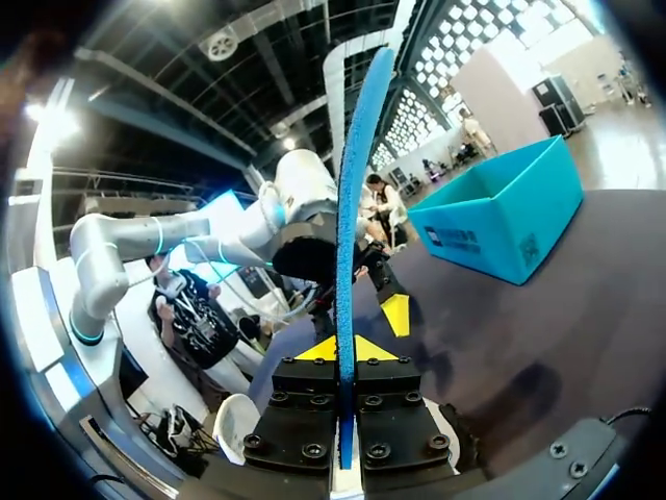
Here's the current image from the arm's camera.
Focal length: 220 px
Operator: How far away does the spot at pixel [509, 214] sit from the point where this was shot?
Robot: around 0.23 m
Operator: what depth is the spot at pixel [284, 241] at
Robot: around 0.22 m
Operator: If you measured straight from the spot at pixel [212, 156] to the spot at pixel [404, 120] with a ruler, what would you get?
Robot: around 6.13 m
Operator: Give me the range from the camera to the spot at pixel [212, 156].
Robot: around 4.46 m
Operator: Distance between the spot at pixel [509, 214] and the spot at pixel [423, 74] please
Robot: around 7.23 m
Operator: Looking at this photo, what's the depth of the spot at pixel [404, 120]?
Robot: around 6.35 m
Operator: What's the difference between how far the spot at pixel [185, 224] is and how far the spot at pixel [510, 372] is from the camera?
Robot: around 0.33 m
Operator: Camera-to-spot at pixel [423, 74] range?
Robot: around 4.60 m
